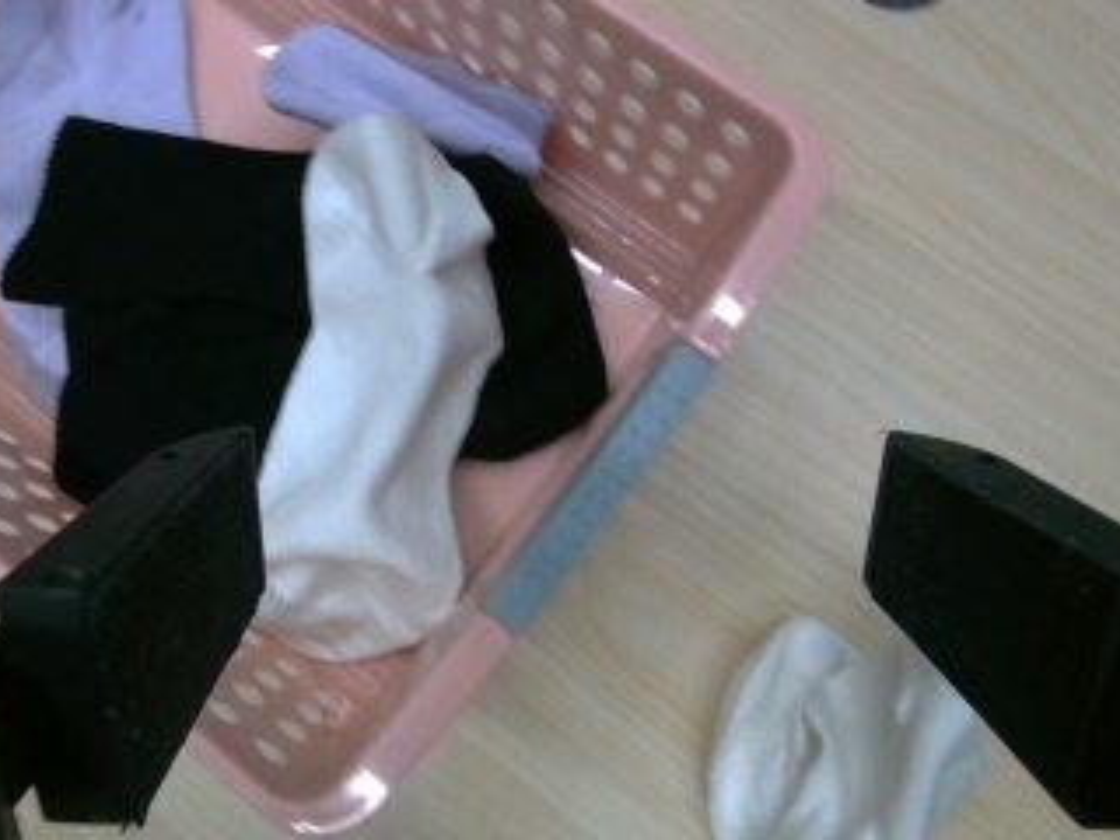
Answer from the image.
[request] Before the grasp: does the white sock at (x=400, y=355) fit within a 0.1 m grip aperture?
[1] No
[2] Yes
[reply] [2]
[request] Give an estimate of the overall length of the white sock at (x=400, y=355).
[1] 0.08 m
[2] 0.16 m
[3] 0.75 m
[4] 0.35 m
[reply] [2]
[request] Tell me the distance from the camera to the pink basket.
[1] 0.14 m
[2] 0.23 m
[reply] [2]
[request] What's the distance to the white sock at (x=400, y=355) from the camera position?
[1] 0.22 m
[2] 0.42 m
[reply] [1]
